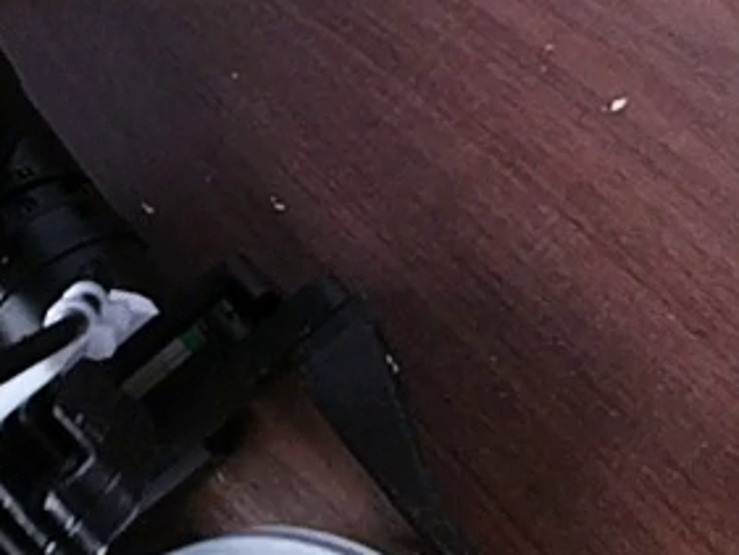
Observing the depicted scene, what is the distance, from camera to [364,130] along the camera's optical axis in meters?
0.288

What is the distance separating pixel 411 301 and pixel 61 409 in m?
0.146

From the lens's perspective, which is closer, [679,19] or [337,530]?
[337,530]

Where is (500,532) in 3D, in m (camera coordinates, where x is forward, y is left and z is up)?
(0.240, -0.038, -0.070)

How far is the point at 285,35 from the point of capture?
0.307 m

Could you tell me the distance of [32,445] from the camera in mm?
133

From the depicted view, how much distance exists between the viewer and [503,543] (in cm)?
23.9

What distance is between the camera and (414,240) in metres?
0.273

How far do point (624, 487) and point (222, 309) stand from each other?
0.396 ft

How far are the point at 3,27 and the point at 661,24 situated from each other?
0.260 meters

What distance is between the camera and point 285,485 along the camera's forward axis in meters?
0.259

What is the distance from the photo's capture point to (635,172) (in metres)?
0.263

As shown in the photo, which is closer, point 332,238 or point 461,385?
point 461,385

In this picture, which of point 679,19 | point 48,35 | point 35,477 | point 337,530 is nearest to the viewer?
point 35,477

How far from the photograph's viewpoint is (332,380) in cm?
20.0

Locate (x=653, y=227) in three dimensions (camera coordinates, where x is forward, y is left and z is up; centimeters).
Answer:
(25.6, -8.4, 1.4)

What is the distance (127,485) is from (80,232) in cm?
10.7

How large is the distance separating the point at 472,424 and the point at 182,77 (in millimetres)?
161

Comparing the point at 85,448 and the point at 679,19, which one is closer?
the point at 85,448

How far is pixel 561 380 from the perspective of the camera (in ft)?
0.818

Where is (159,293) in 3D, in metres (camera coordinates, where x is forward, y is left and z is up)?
(0.227, 0.055, -0.004)

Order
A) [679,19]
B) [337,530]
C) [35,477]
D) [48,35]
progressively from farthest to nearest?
[48,35] > [679,19] > [337,530] > [35,477]

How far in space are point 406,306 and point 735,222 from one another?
0.102 metres
